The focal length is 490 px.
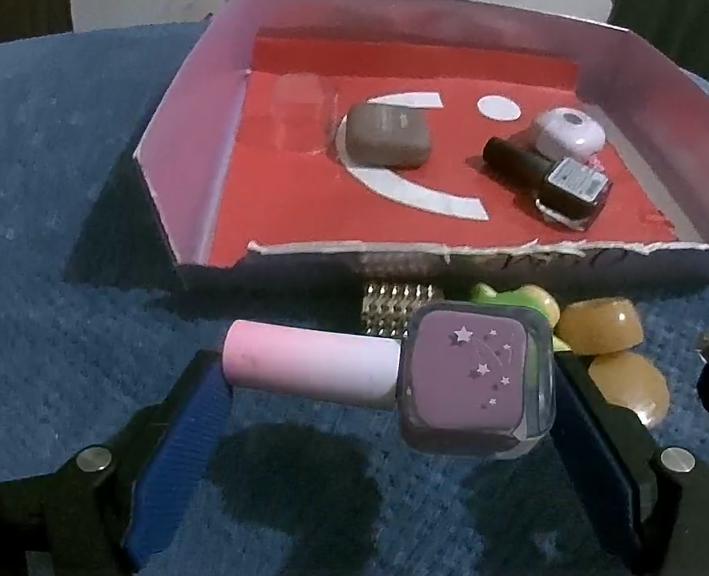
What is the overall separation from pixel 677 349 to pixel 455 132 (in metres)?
0.194

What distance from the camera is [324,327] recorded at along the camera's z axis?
0.196 m

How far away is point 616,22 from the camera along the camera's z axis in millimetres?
1364

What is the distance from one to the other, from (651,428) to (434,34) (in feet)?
0.976

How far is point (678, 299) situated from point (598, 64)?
0.765ft

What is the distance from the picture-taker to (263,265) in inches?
7.09

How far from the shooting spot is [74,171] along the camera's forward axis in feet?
0.818

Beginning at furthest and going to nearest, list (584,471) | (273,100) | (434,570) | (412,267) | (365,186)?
(273,100) > (365,186) > (412,267) > (434,570) > (584,471)

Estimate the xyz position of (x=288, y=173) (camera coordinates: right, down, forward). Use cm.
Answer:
(-3.6, -6.1, 26.0)

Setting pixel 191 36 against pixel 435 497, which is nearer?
pixel 435 497

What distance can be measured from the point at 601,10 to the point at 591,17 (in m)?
0.045

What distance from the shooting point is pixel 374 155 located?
0.266m

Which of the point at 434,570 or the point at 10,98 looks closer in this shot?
the point at 434,570

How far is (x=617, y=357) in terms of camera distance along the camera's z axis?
17.5 cm

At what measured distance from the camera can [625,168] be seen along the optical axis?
0.963 feet

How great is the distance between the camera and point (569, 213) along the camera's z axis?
0.245 m

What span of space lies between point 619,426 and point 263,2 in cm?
33.4

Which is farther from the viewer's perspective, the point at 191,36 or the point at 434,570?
the point at 191,36

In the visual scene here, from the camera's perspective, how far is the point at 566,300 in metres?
0.213

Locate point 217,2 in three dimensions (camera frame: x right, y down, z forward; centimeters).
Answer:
(-42.5, -83.9, 126.6)

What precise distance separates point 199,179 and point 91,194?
0.072m

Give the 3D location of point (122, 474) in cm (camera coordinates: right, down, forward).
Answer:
(-4.0, 3.3, 7.5)

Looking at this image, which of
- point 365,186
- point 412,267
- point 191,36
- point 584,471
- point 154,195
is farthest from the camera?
point 191,36
